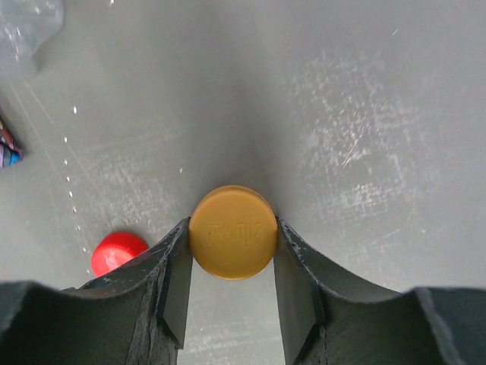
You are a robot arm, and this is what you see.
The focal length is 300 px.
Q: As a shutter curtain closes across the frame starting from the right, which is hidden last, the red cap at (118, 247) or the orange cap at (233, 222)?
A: the red cap
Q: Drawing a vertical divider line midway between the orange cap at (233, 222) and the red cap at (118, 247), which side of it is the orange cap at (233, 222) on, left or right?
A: right
